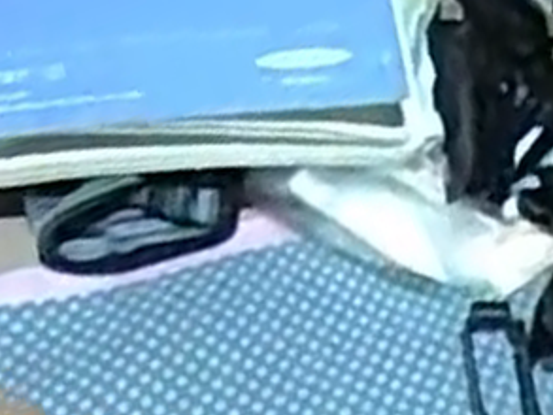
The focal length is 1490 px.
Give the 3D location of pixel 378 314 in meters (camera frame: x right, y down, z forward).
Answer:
(0.030, 0.032, 0.439)

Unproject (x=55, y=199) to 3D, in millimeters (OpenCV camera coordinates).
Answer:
(-67, -3, 454)

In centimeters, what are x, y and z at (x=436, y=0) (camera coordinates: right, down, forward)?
(5.7, -7.3, 52.3)

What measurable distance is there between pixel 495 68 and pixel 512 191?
0.05 m

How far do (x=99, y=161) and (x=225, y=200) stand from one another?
0.04 metres

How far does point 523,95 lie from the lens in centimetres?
47.9

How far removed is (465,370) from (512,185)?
6.8 centimetres

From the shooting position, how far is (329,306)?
44.4 cm

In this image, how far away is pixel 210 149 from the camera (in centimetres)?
44.5

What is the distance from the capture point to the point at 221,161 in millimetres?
447

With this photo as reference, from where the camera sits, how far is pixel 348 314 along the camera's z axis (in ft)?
1.45

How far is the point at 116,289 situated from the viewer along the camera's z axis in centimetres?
44.4

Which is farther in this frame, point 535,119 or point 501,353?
point 535,119

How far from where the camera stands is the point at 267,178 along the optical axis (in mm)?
453

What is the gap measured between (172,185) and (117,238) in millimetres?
23

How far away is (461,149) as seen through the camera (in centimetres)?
45.8

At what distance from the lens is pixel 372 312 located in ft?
1.44

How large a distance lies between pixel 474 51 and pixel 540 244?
0.07 meters

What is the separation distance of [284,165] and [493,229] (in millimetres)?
67
